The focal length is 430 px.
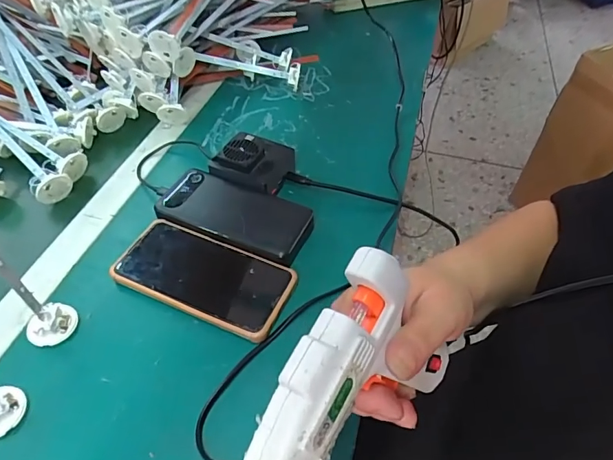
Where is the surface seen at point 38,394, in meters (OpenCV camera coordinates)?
(-0.211, 0.129, 0.356)

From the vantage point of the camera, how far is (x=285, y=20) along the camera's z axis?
0.684 m

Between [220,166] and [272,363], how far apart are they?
22.9 centimetres

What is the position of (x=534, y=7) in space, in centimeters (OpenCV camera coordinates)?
(117.1, -113.6, 215.9)

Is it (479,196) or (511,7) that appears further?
(511,7)

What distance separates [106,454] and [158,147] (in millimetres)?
354

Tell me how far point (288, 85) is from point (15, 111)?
347 millimetres

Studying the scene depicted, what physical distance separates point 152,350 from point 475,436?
1.139 ft

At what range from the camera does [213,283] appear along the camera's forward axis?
0.417 m

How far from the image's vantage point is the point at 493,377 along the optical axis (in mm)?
469

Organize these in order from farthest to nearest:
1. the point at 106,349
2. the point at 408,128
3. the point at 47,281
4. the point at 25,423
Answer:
the point at 408,128 → the point at 47,281 → the point at 106,349 → the point at 25,423

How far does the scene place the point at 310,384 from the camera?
0.595 feet

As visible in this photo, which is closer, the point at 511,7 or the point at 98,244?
the point at 98,244

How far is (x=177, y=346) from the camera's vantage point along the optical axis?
0.387 meters

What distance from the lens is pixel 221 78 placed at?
651 millimetres

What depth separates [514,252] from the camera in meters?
0.321

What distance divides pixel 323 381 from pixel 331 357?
11mm

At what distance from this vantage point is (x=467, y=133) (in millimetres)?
1703

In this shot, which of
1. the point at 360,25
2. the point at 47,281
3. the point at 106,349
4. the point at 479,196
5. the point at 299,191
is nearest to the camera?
the point at 106,349

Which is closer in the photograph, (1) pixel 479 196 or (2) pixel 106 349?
(2) pixel 106 349

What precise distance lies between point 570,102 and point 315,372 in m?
1.157

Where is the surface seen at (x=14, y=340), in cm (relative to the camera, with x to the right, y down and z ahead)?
(-24.8, 9.4, 38.7)

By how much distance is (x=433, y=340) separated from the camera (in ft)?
0.698
